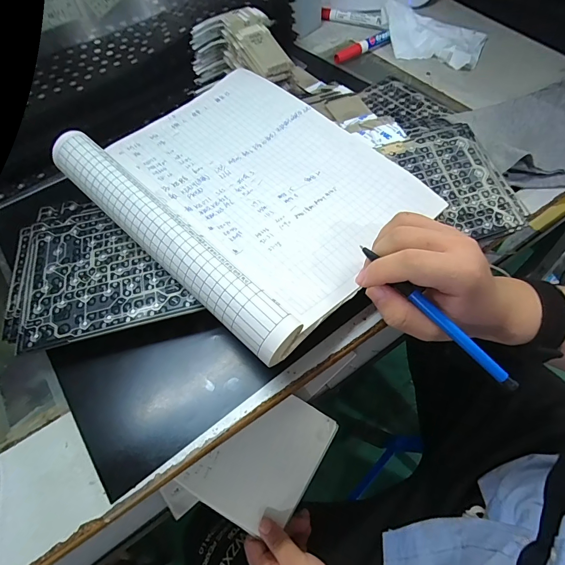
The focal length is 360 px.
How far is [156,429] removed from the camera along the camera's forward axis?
26.6 cm

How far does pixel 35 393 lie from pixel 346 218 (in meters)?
0.30

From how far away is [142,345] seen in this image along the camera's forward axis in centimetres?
30.2

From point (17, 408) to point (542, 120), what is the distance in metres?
0.61

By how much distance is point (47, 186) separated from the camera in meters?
0.41

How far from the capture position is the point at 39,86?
16.77 inches

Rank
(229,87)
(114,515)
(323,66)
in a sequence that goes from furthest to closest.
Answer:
(323,66) → (229,87) → (114,515)

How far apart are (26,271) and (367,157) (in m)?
0.33

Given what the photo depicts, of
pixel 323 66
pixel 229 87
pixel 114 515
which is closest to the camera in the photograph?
pixel 114 515

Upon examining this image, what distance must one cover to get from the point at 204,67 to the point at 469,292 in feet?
1.40

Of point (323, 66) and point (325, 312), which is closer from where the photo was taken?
point (325, 312)

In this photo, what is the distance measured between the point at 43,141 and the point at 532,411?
685 millimetres

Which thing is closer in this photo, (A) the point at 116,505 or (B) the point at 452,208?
(A) the point at 116,505

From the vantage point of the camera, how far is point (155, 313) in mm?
284

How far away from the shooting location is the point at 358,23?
22.76 inches

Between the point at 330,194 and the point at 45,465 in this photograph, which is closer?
the point at 45,465

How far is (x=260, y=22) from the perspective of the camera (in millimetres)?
435

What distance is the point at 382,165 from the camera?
339 millimetres

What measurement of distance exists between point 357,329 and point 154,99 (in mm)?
391

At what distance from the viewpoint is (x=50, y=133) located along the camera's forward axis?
1.383ft

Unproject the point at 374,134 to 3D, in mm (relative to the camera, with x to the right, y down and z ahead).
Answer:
(94, -151, 365)

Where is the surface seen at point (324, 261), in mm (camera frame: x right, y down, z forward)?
(35, -18, 293)

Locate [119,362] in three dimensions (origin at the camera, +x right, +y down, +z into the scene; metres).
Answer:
(-0.136, 0.067, 0.296)
